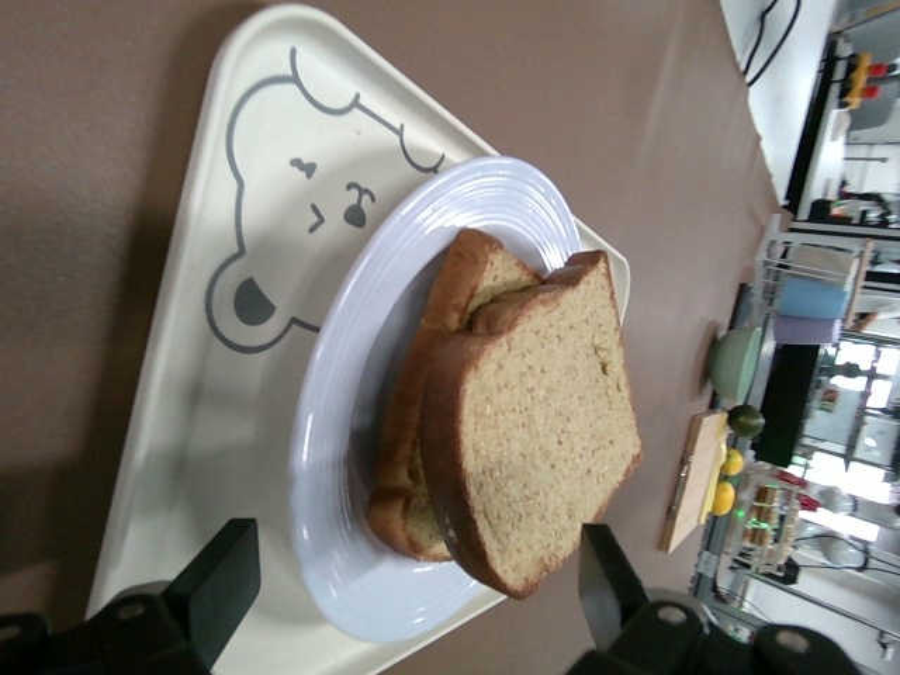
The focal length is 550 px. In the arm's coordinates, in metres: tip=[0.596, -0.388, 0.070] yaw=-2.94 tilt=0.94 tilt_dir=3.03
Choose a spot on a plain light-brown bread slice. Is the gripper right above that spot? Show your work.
Plain light-brown bread slice: at (529, 428)
Spot straight below the gripper: (328, 501)
Error right in the picture ≈ 0.065 m
Error up in the picture ≈ 0.012 m
Picture right, in the arm's axes = (cos(yaw), sin(yaw)) = (cos(-2.94), sin(-2.94)) = (-0.980, -0.200)
Picture up, in the arm's axes = (-sin(yaw), cos(yaw)) = (0.200, -0.980)
Move = error right × picture right + error up × picture up = 0.065 × (-0.980, -0.200) + 0.012 × (0.200, -0.980) = (-0.061, -0.025) m
Goal = tip + move = (0.596, -0.388) + (-0.061, -0.025) = (0.535, -0.413) m
Distance to move = √((-0.061)² + (-0.025)²) = 0.066 m
Lined up (within 0.02 m)? 0.066 ≥ 0.02, so no
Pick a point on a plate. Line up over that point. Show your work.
Plate: at (383, 596)
Spot straight below the gripper: (328, 501)
Error right in the picture ≈ 0.025 m
Error up in the picture ≈ -0.065 m
Picture right, in the arm's axes = (cos(yaw), sin(yaw)) = (cos(-2.94), sin(-2.94)) = (-0.980, -0.200)
Picture up, in the arm's axes = (-sin(yaw), cos(yaw)) = (0.200, -0.980)
Move = error right × picture right + error up × picture up = 0.025 × (-0.980, -0.200) + (-0.065) × (0.200, -0.980) = (-0.038, 0.059) m
Goal = tip + move = (0.596, -0.388) + (-0.038, 0.059) = (0.558, -0.329) m
Distance to move = √((-0.038)² + 0.059²) = 0.070 m
Lined up to begin with (within 0.02 m)? 0.070 ≥ 0.02, so no
